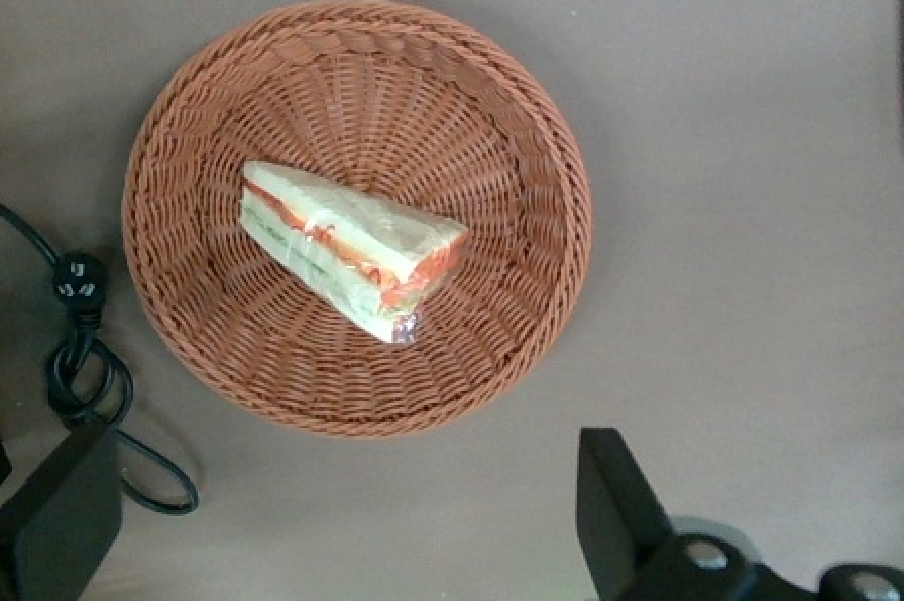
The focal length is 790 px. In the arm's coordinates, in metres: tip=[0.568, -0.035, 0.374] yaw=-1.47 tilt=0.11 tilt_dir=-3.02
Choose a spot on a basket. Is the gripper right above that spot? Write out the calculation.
Basket: pixel (509, 107)
Going straight down, the gripper lands at: (389, 116)
Gap right in the picture ≈ 0.075 m
Gap up in the picture ≈ 0.009 m
Picture right, in the arm's axes = (cos(yaw), sin(yaw)) = (cos(-1.47), sin(-1.47)) = (0.101, -0.995)
Picture up, in the arm's axes = (-sin(yaw), cos(yaw)) = (0.995, 0.101)
Move = gap right × picture right + gap up × picture up = 0.075 × (0.101, -0.995) + 0.009 × (0.995, 0.101) = (0.017, -0.074) m
New position = tip + move = (0.568, -0.035) + (0.017, -0.074) = (0.585, -0.109) m
Length of the move = √(0.017² + (-0.074)²) = 0.076 m
Lined up (within 0.02 m)? 0.076 ≥ 0.02, so no
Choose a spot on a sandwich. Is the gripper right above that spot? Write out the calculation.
Sandwich: pixel (350, 241)
Going straight down, the gripper lands at: (389, 116)
Gap right in the picture ≈ -0.022 m
Gap up in the picture ≈ -0.056 m
Picture right, in the arm's axes = (cos(yaw), sin(yaw)) = (cos(-1.47), sin(-1.47)) = (0.101, -0.995)
Picture up, in the arm's axes = (-sin(yaw), cos(yaw)) = (0.995, 0.101)
Move = gap right × picture right + gap up × picture up = -0.022 × (0.101, -0.995) + (-0.056) × (0.995, 0.101) = (-0.058, 0.016) m
New position = tip + move = (0.568, -0.035) + (-0.058, 0.016) = (0.510, -0.019) m
Length of the move = √((-0.058)² + 0.016²) = 0.060 m
Lined up (within 0.02 m)? 0.060 ≥ 0.02, so no
